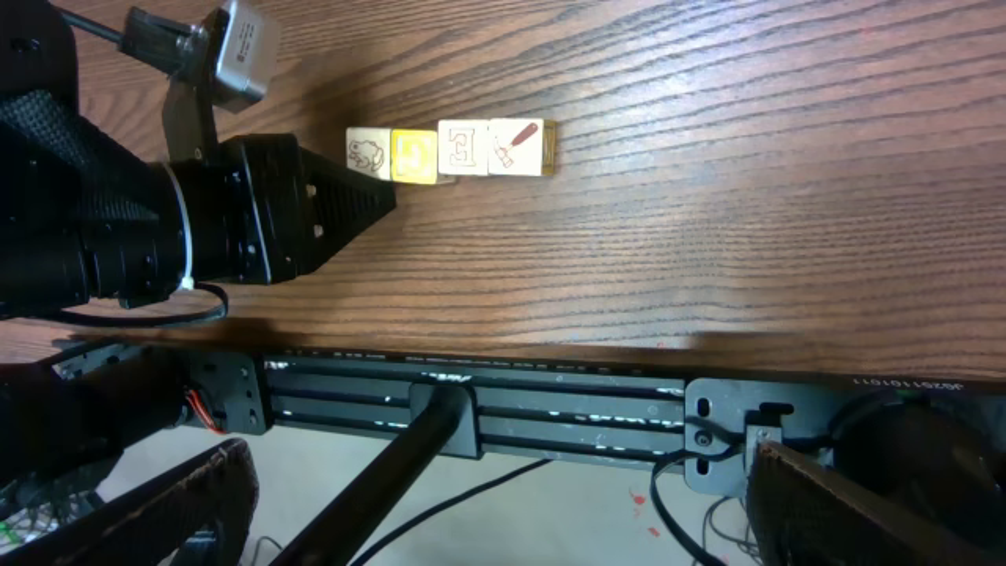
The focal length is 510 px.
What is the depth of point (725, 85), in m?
0.261
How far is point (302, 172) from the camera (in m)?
0.243
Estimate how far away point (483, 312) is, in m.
0.339
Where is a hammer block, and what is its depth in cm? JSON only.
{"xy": [522, 135], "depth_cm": 27.3}
